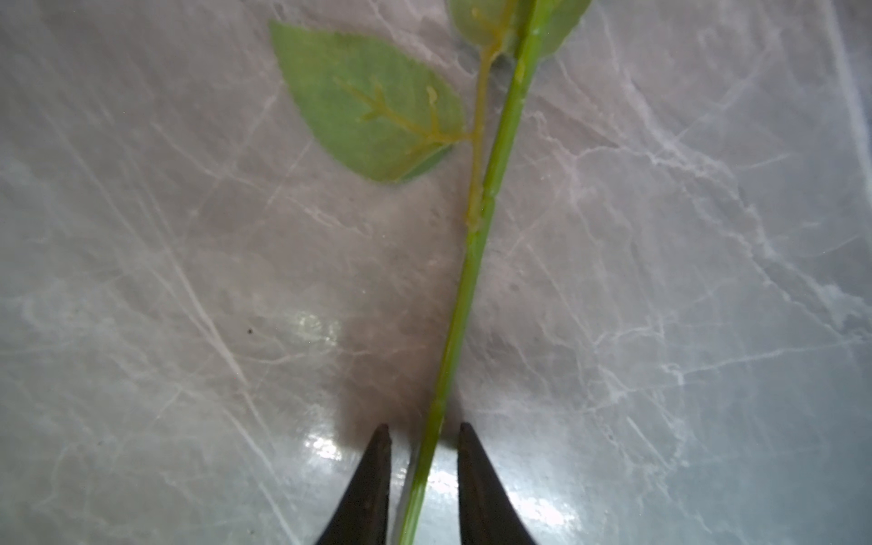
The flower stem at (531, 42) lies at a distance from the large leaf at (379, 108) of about 1.7 in.
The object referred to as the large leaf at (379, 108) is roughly 2.2 in long.
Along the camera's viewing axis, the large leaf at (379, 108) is 3.3 in out.
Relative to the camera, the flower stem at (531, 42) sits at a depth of 3.2 in.
